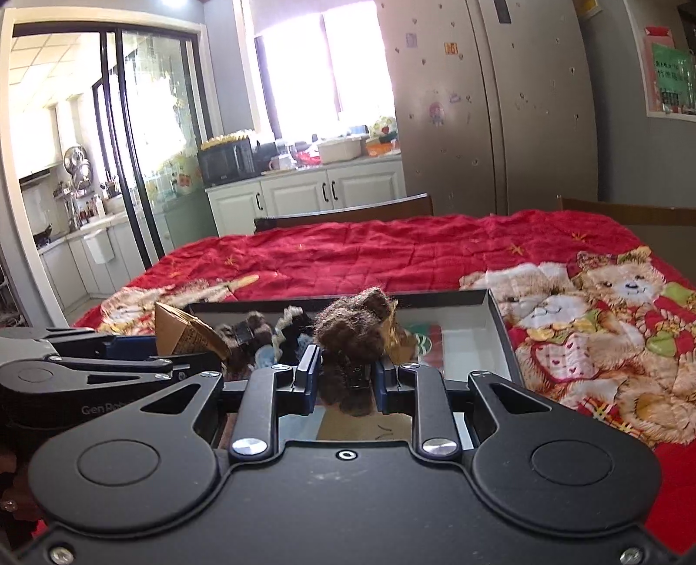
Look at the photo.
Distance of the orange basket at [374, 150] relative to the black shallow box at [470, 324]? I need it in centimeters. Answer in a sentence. Measured in 3D, the distance from the black shallow box at [470, 324] to the orange basket at [374, 150] is 174.9 cm.
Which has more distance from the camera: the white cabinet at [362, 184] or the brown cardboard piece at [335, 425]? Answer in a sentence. Comparing the white cabinet at [362, 184] and the brown cardboard piece at [335, 425], the more distant object is the white cabinet.
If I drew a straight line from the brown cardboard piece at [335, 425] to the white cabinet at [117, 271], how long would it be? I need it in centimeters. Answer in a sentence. The brown cardboard piece at [335, 425] and the white cabinet at [117, 271] are 309.8 cm apart.
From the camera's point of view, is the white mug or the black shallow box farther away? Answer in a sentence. Between the black shallow box and the white mug, the object deeper in the scene is the white mug.
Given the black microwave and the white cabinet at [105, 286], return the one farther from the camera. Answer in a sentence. Ranking the black microwave and the white cabinet at [105, 286] by depth, the farther comes out as the white cabinet.
